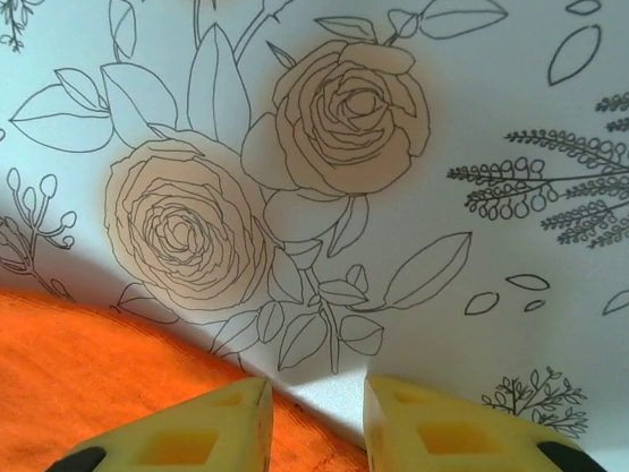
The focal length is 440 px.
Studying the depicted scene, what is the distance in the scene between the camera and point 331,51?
7.0 cm

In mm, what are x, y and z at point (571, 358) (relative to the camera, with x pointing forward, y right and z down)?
(78, 45, 22)

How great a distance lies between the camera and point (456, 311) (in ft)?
0.265

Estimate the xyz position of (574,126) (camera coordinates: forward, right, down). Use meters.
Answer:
(0.065, 0.038, -0.016)

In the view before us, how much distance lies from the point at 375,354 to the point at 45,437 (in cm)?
10.3

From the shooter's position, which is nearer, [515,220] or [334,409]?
[515,220]

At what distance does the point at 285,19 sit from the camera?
7.0 cm

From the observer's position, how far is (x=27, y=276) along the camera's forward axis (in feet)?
0.357

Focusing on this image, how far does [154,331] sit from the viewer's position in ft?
0.331

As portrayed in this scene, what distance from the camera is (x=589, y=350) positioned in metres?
0.076

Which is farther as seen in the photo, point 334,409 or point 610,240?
point 334,409

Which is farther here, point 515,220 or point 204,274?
point 204,274

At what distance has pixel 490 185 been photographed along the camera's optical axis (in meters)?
0.071

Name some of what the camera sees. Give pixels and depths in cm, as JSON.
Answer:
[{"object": "floral tablecloth", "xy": [491, 126], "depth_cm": 6.8}, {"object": "orange t-shirt", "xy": [50, 376], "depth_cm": 11.7}]

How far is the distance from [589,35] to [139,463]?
0.283 feet

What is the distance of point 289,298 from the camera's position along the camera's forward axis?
0.089m

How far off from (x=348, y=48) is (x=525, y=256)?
4.5 cm

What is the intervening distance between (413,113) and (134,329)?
76 millimetres
